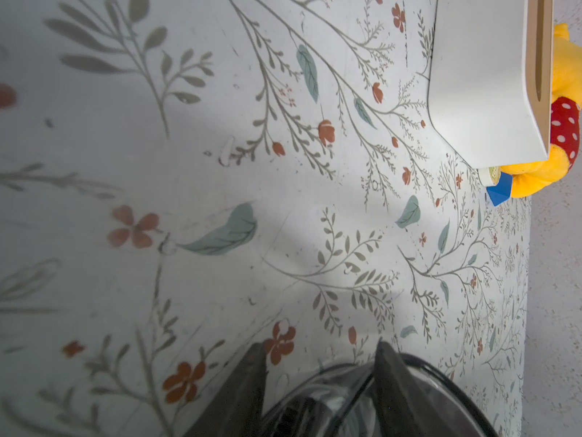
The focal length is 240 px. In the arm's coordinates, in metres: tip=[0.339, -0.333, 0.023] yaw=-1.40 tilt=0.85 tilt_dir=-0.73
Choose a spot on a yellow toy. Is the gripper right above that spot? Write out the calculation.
Yellow toy: at (572, 76)
Where the gripper would land: (303, 340)
Offset right in the picture ≈ 0.355 m
Offset up in the picture ≈ 0.210 m
Picture right, in the arm's axes = (cos(yaw), sin(yaw)) = (cos(-1.40), sin(-1.40)) = (0.170, -0.985)
Picture up, in the arm's axes = (-sin(yaw), cos(yaw)) = (0.985, 0.170)
Move = offset right × picture right + offset up × picture up = 0.355 × (0.170, -0.985) + 0.210 × (0.985, 0.170) = (0.267, -0.314) m
Target = tip + move = (0.339, -0.333) + (0.267, -0.314) = (0.606, -0.647) m
Distance to move = √(0.267² + (-0.314)²) = 0.412 m
Lined up (within 0.02 m)? 0.412 ≥ 0.02, so no
